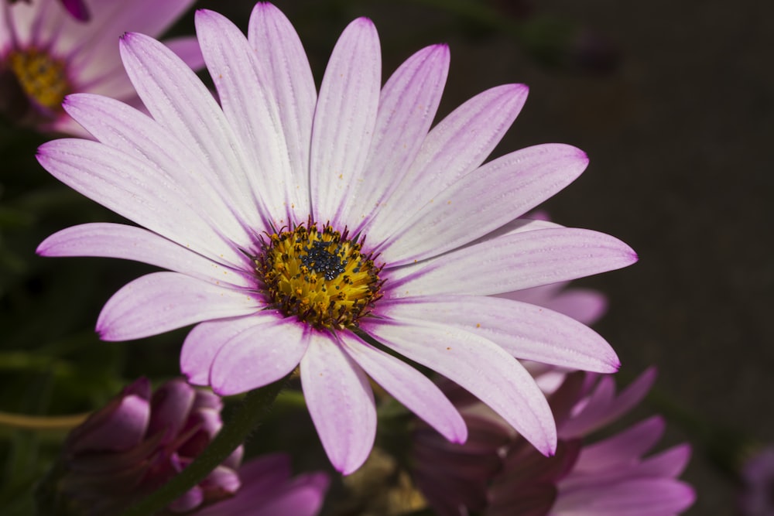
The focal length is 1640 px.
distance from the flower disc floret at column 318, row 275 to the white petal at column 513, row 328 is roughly 2.9 cm
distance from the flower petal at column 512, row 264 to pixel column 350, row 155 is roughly 2.3 cm
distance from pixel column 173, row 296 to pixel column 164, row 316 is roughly 0.3 cm
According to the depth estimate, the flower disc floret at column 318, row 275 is 18.0 cm from the camera.
